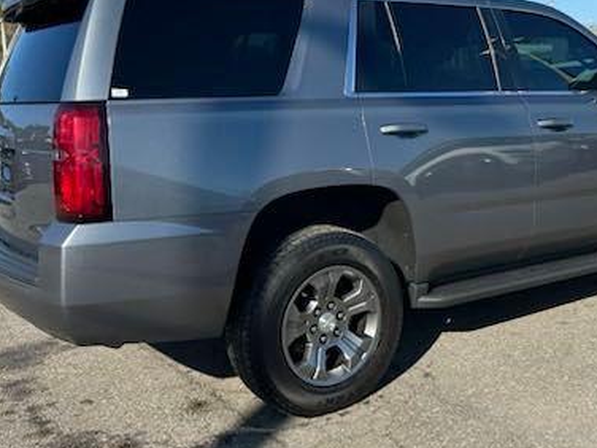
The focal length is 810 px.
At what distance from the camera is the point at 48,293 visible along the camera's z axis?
3.35 meters

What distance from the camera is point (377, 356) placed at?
392 centimetres

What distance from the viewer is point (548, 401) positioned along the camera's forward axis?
383 cm

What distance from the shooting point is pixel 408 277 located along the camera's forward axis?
4.12 metres

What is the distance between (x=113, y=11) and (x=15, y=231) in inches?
45.2

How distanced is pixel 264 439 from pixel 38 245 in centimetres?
127

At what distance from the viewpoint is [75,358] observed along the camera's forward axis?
4745mm

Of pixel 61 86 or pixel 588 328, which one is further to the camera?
pixel 588 328

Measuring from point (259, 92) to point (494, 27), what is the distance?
1705mm

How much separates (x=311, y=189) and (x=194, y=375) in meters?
1.31

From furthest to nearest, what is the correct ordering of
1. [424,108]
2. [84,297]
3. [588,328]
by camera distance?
[588,328] > [424,108] > [84,297]

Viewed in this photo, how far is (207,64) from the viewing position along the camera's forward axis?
3521 mm

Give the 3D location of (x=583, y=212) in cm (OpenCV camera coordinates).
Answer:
(168, -7, 466)

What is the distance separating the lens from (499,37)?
4.54 m

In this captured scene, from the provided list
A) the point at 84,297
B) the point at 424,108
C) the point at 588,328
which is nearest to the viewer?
the point at 84,297

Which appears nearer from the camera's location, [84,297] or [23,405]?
[84,297]

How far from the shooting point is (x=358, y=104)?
150 inches

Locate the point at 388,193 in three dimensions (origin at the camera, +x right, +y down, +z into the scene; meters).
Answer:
(0.44, -0.15, 3.94)

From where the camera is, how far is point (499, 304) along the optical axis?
534cm

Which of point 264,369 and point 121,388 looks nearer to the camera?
point 264,369

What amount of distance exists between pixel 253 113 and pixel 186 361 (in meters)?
1.70

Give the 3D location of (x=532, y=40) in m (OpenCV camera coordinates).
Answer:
(1.42, -1.11, 4.74)

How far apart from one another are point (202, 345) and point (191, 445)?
128cm
